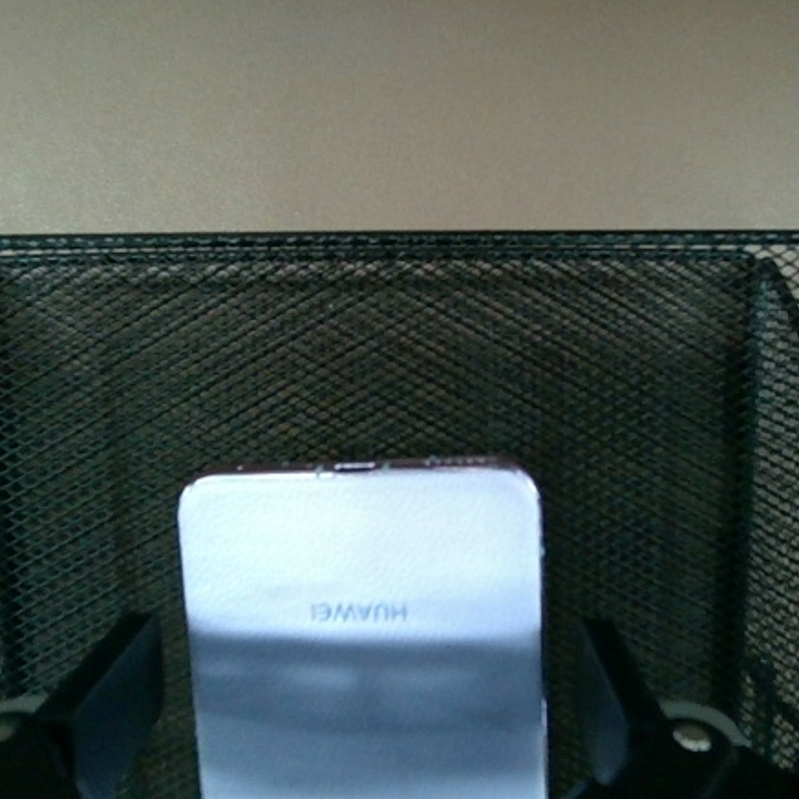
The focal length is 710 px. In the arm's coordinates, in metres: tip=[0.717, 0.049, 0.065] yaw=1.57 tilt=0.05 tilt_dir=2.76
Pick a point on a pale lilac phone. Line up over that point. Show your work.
Pale lilac phone: pixel (361, 660)
Going straight down, the gripper lands at: (374, 635)
Error right in the picture ≈ -0.002 m
Error up in the picture ≈ 0.005 m (measured parallel to the ground, though from here the point appears below the landing spot)
Picture right, in the arm's axes = (cos(yaw), sin(yaw)) = (cos(1.57), sin(1.57)) = (0.001, 1.000)
Picture up, in the arm's axes = (-sin(yaw), cos(yaw)) = (-1.000, 0.001)
Move = error right × picture right + error up × picture up = -0.002 × (0.001, 1.000) + 0.005 × (-1.000, 0.001) = (-0.005, -0.002) m
New position = tip + move = (0.717, 0.049) + (-0.005, -0.002) = (0.712, 0.047) m
Distance to move = √((-0.005)² + (-0.002)²) = 0.005 m
Lined up to begin with (within 0.02 m)? 0.005 < 0.02, so yes
